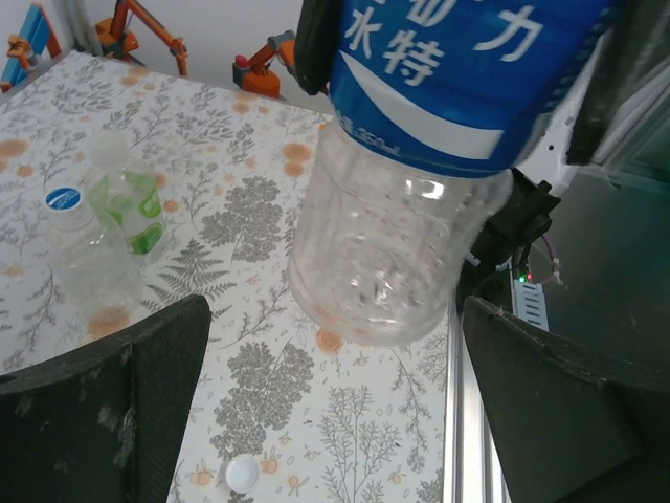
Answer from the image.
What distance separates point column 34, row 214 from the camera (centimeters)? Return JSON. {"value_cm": 50.6}
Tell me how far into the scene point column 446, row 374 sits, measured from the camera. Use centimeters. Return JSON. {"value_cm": 45.7}
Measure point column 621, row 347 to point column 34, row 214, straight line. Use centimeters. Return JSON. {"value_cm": 75.1}
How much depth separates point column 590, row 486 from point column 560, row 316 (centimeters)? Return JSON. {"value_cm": 45.0}
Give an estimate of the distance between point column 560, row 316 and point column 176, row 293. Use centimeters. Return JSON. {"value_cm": 47.7}
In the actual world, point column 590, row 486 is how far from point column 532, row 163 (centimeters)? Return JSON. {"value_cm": 43.8}
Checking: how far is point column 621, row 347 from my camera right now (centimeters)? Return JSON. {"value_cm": 50.7}
